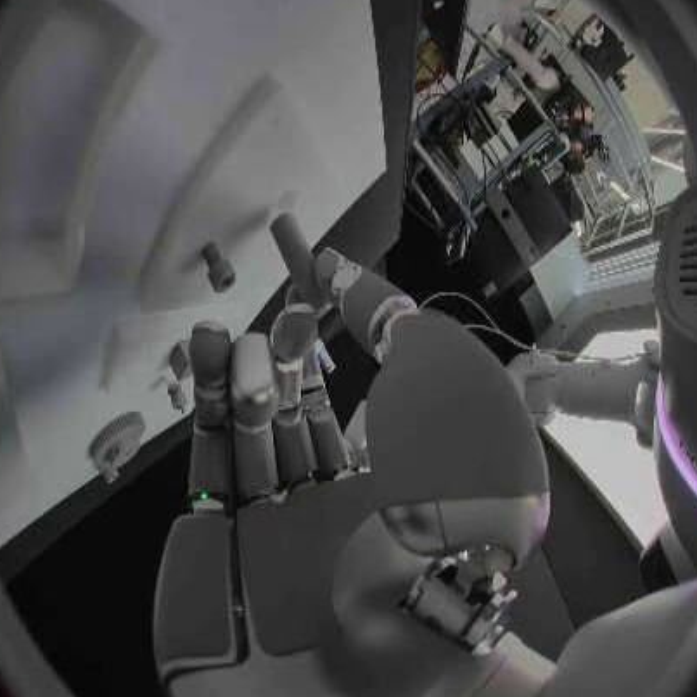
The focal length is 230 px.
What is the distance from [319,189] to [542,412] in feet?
1.569

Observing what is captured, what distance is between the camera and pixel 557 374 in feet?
1.106

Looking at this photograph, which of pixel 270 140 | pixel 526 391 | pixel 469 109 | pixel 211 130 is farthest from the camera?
pixel 469 109

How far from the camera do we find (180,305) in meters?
0.120

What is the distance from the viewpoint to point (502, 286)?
0.966 m

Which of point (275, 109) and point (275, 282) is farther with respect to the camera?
point (275, 282)

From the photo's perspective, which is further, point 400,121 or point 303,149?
point 400,121

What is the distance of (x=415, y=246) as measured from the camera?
2909 mm

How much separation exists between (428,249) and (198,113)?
313.5 centimetres

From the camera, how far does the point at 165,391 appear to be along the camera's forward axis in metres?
0.190

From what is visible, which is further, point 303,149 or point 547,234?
point 547,234

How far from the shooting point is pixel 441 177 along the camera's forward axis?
2.444ft

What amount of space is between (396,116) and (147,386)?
27.1 centimetres

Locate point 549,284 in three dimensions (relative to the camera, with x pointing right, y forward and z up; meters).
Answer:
(2.718, 2.381, 0.682)

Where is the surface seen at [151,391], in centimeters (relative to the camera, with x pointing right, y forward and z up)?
(-17.9, 16.4, -3.2)

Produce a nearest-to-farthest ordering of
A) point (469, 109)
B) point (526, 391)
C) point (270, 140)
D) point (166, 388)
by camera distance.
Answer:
point (270, 140) → point (166, 388) → point (526, 391) → point (469, 109)

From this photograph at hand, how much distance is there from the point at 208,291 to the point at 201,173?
3.07 inches

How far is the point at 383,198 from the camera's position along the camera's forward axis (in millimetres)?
267

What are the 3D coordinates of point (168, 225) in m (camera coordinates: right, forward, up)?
(-0.077, 0.076, 0.041)

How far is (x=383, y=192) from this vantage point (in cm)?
25.3

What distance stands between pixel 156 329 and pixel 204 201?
0.080 meters

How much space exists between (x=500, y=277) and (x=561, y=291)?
8.239ft

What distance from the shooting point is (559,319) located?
2340 millimetres
